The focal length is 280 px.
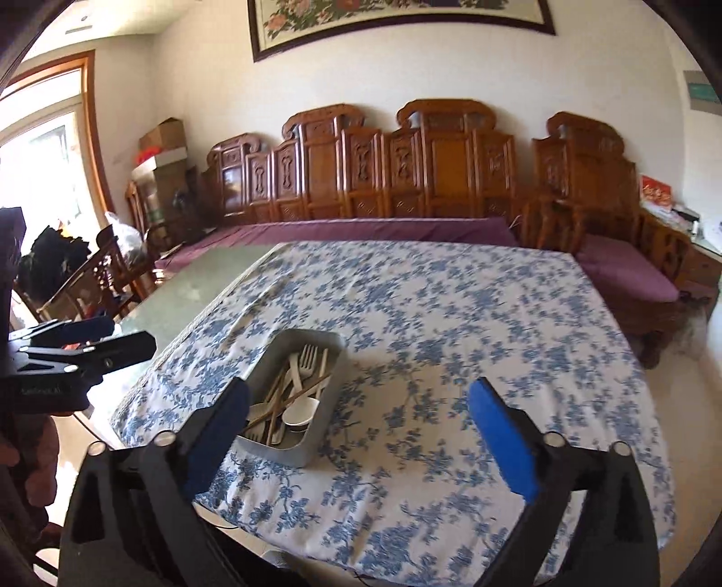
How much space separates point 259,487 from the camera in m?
0.276

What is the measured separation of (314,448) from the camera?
30.7 centimetres

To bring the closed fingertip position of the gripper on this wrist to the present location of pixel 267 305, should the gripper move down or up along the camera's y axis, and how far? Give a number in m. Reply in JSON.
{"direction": "up", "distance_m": 0.034}

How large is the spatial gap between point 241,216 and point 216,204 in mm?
284

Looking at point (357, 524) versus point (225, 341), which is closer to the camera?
point (357, 524)

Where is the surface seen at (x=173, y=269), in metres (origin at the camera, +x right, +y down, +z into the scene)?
(-1.123, -0.215, 1.404)

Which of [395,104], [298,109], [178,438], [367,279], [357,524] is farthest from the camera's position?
[298,109]

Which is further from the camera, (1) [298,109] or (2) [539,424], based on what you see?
(1) [298,109]

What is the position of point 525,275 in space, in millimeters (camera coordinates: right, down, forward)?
(412, -74, 603)

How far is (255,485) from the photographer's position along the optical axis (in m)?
0.278

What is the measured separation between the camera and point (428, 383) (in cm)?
39.2

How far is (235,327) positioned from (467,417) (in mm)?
484

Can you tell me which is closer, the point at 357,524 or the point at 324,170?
the point at 357,524

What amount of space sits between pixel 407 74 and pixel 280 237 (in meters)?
1.133

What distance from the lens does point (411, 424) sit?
0.339m

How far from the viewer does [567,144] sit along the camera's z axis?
94.5 centimetres

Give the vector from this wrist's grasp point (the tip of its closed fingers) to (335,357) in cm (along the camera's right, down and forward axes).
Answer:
(-4.0, 4.9, 31.8)

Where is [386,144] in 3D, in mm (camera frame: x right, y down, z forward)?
(145, -849, 1293)

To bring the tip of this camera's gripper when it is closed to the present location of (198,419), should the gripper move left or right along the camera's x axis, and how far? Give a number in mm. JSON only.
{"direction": "left", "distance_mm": 59}

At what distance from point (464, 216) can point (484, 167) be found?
286 mm

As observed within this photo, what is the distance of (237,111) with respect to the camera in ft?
4.698

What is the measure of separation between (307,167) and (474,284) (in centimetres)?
129.3

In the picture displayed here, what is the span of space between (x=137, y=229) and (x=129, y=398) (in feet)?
6.005

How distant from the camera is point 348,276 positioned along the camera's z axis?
68.9 cm

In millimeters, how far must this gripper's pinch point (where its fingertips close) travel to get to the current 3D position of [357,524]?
228

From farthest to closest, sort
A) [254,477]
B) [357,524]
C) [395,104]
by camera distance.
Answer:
[395,104] → [254,477] → [357,524]

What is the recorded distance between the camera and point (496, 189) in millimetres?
1192
